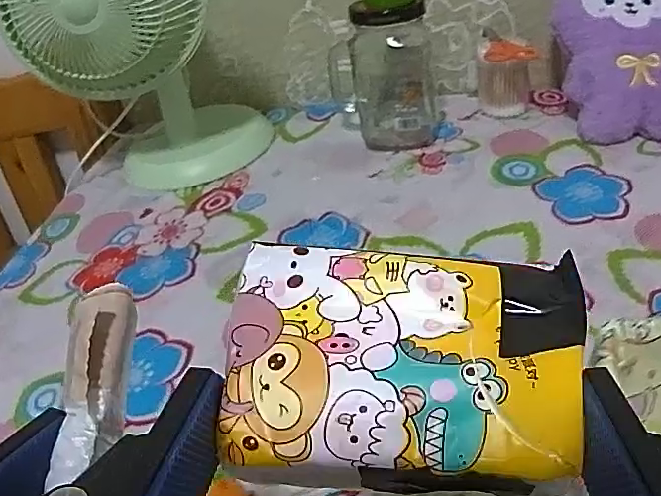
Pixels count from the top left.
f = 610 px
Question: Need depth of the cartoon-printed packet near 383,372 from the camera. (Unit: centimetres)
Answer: 10.9 centimetres

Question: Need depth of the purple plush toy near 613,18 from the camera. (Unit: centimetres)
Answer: 53.6 centimetres

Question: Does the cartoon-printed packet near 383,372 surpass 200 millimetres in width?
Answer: no

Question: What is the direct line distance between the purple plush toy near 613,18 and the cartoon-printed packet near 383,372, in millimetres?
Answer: 525 millimetres

